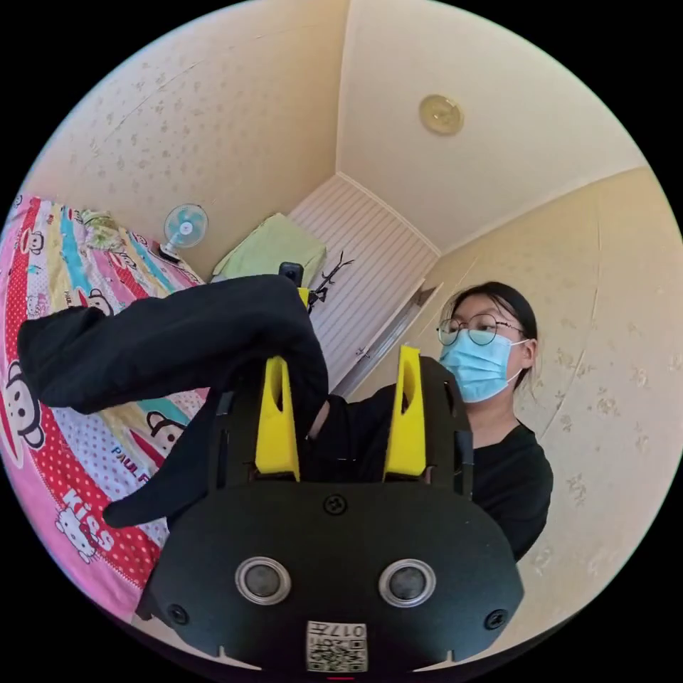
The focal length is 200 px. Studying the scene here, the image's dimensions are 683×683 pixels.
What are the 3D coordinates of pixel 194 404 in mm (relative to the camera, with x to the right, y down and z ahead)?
(-437, 159, 470)

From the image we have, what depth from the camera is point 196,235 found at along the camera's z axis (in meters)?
1.099

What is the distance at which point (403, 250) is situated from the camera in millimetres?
2651

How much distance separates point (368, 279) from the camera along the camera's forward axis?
262.6 cm

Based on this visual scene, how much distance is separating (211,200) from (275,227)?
961 millimetres

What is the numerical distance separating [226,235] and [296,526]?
8.154ft

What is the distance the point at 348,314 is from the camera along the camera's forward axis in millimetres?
2634

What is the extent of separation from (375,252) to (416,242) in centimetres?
69.4

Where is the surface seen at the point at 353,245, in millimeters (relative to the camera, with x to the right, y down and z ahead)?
(111, -1420, 2548)

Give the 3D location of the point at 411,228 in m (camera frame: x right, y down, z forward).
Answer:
(0.983, -1.814, 2.598)

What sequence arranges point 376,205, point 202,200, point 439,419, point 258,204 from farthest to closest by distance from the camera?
point 376,205 → point 258,204 → point 202,200 → point 439,419

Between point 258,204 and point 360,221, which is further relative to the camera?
point 360,221

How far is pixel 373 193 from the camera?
2428 mm

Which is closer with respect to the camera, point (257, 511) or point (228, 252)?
point (257, 511)

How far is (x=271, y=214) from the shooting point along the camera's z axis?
6.860ft

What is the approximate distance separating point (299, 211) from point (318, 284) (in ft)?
3.684

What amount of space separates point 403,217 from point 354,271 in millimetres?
1164

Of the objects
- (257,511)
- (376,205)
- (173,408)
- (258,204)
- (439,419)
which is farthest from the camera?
(376,205)

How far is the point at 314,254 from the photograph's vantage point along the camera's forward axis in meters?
2.256

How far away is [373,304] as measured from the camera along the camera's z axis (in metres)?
2.673

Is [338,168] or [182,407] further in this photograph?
[338,168]

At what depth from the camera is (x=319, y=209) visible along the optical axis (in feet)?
7.901

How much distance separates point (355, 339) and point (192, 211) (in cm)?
227.1
